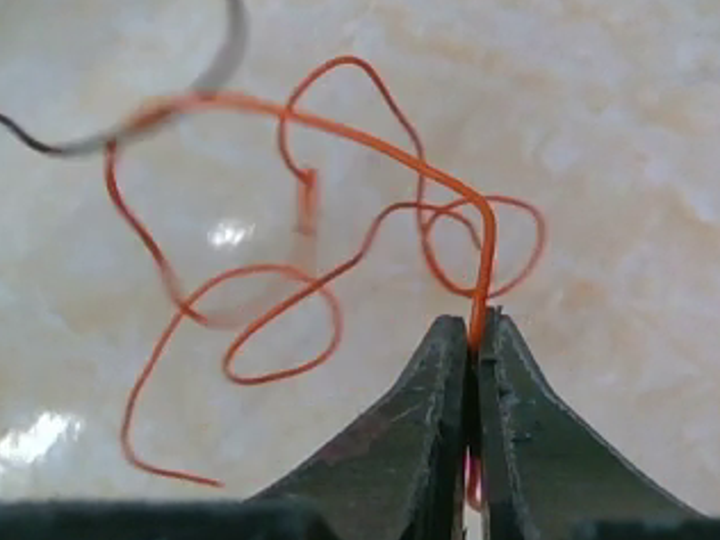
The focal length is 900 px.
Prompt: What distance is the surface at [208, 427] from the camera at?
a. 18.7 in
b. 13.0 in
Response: b

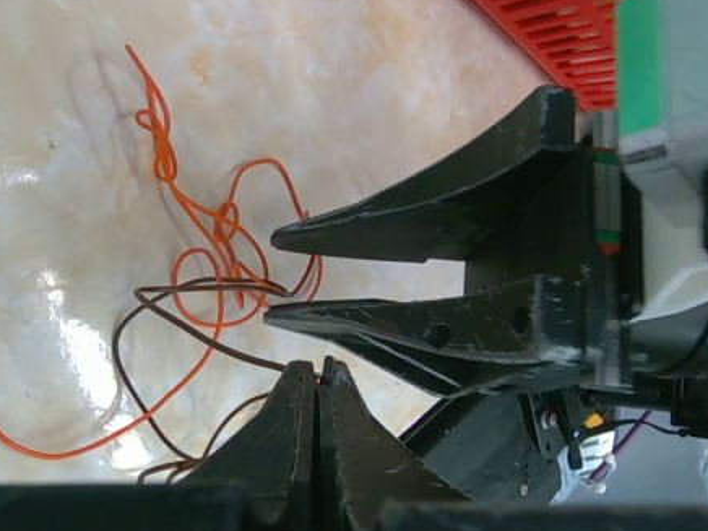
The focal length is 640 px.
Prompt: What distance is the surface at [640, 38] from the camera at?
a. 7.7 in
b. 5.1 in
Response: b

